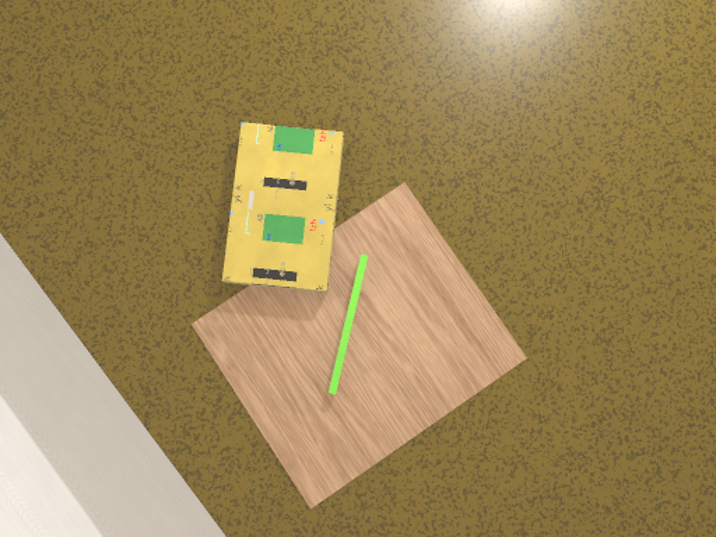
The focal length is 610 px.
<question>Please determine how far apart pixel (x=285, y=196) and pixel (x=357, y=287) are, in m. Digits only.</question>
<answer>0.16</answer>
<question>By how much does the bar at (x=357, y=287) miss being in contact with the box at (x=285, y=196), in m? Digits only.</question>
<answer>0.03</answer>
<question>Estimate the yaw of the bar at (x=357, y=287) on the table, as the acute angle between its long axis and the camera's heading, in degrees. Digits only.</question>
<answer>11</answer>
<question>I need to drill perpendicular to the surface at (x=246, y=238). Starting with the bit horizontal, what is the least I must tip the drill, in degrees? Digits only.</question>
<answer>90</answer>
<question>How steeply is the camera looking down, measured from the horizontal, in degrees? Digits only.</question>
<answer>84</answer>
